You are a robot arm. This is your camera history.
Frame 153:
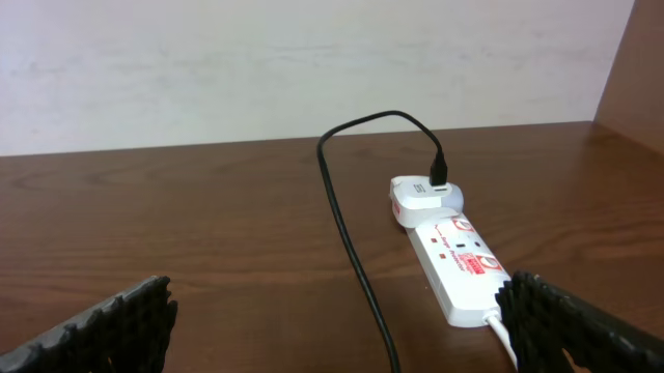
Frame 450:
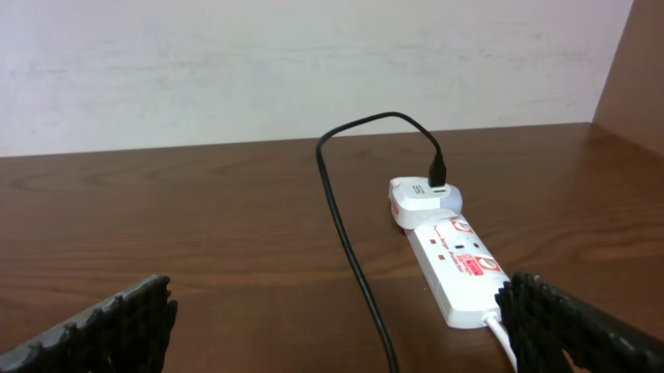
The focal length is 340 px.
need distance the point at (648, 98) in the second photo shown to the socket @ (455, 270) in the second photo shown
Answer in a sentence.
The estimated distance from the socket @ (455, 270) in the second photo shown to the point at (648, 98) in the second photo shown is 20.3 inches.

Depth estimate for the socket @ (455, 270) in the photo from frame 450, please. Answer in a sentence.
Relative to the camera, the socket @ (455, 270) in the photo from frame 450 sits at a depth of 11.6 inches.

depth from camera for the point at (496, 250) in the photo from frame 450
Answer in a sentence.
The image puts the point at (496, 250) in the photo from frame 450 at a depth of 13.9 inches.

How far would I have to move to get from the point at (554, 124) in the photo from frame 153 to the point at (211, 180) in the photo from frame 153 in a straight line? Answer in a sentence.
Going straight from the point at (554, 124) in the photo from frame 153 to the point at (211, 180) in the photo from frame 153 covers 24.9 inches.

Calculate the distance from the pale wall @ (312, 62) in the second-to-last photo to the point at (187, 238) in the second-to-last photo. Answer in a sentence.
Measured in 3D, the distance from the pale wall @ (312, 62) in the second-to-last photo to the point at (187, 238) in the second-to-last photo is 13.6 inches.

